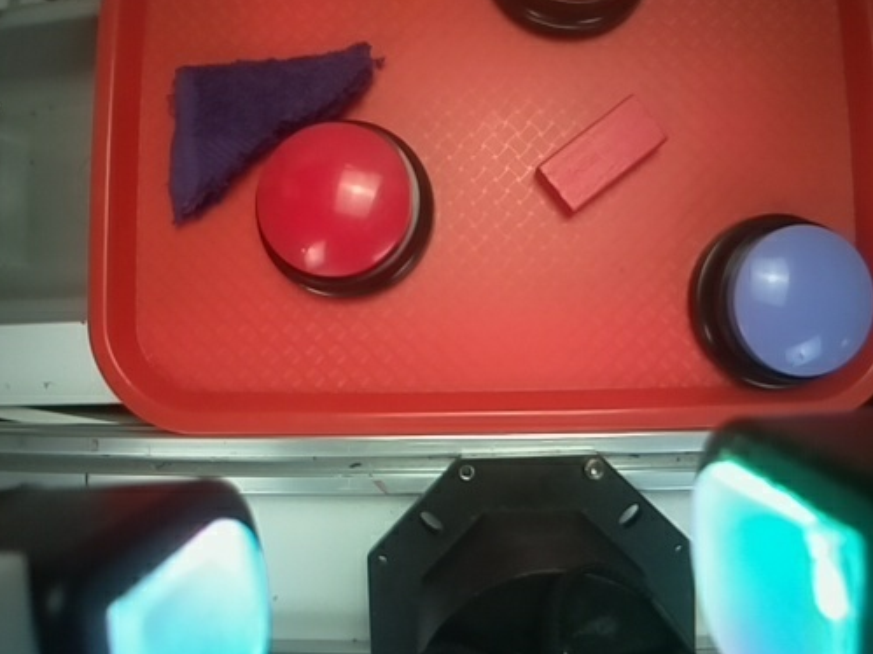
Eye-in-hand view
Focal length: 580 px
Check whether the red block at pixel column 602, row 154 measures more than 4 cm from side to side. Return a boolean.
false
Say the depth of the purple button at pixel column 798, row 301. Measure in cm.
It's about 25.7 cm away.
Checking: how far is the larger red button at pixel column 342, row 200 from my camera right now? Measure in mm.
I'd estimate 251 mm.
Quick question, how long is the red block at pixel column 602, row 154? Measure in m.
Probably 0.063 m.
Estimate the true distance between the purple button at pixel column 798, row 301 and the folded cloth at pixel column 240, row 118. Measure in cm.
About 27.9 cm, straight-line.
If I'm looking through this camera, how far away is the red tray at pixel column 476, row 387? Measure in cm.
About 28.5 cm from the camera.
